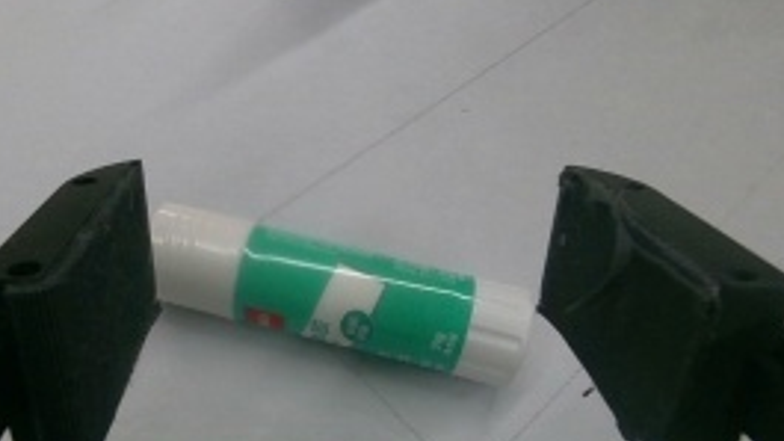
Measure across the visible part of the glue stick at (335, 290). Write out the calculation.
Actual size ≈ 2.2 cm
Opposite edges: (324, 339), (346, 250)
Apparent size = √((346 − 324)² + (339 − 250)²) = 92 px
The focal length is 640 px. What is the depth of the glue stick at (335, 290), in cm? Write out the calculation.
Depth = focal length × actual size ÷ apparent size = 640 × 2.2 ÷ 92 = 15.3 cm
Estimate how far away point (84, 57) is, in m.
0.226
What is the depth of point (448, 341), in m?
0.151
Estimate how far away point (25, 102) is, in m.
0.214
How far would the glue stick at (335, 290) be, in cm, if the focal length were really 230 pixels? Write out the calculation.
Depth = focal length × actual size ÷ apparent size = 230 × 2.2 ÷ 92 = 5.5 cm
